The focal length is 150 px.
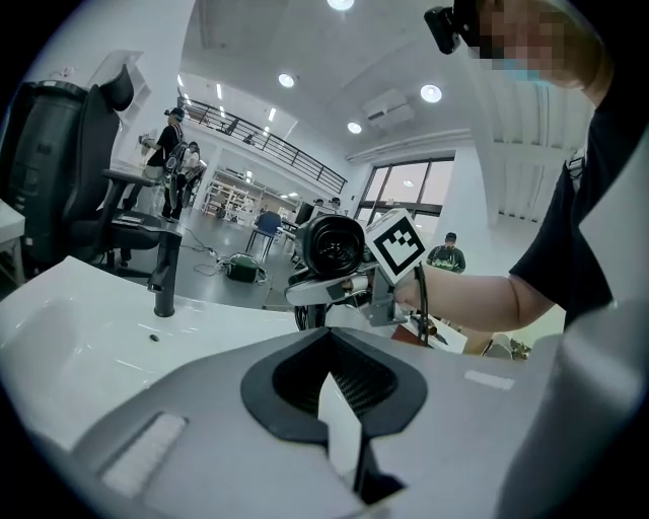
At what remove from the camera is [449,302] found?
0.584ft

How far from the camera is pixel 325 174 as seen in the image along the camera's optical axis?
5.562 meters

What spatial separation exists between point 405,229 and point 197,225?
3.537 m

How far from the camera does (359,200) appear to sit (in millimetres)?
5399

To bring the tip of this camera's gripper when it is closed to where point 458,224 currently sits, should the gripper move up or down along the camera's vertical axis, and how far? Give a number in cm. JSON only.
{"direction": "up", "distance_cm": 68.8}

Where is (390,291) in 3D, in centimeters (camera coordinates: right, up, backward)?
(7.8, -4.6, -17.7)

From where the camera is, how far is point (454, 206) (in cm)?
276.3

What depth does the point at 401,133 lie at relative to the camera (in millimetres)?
3810

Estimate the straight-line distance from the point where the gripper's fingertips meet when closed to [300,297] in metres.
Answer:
0.085

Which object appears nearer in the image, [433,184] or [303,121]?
[433,184]

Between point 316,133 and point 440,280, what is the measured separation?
257.10 inches

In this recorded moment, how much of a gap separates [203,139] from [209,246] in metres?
4.098

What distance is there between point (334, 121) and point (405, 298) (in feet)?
19.754

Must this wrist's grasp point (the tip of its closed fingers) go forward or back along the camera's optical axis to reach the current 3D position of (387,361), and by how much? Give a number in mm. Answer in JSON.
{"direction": "back", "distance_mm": 47}

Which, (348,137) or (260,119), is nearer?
(260,119)

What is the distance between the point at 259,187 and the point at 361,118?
156.71 inches

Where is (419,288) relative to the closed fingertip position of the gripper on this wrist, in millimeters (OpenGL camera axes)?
(121, 6, -82)

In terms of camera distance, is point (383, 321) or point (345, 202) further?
point (345, 202)

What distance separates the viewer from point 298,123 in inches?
174.14

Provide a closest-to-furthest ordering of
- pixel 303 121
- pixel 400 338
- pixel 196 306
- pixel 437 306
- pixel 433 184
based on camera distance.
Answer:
pixel 437 306 < pixel 196 306 < pixel 400 338 < pixel 433 184 < pixel 303 121

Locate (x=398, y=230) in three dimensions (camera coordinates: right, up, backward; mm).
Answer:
(80, 27, -163)

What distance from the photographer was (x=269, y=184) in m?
4.735

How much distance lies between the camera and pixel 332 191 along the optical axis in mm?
5886

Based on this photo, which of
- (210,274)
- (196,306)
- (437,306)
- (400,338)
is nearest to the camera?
(437,306)

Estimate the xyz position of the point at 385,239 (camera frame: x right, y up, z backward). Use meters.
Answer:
(0.065, 0.016, -0.162)

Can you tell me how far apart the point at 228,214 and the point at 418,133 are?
6.207 m

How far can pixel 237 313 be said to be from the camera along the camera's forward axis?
1.130 ft
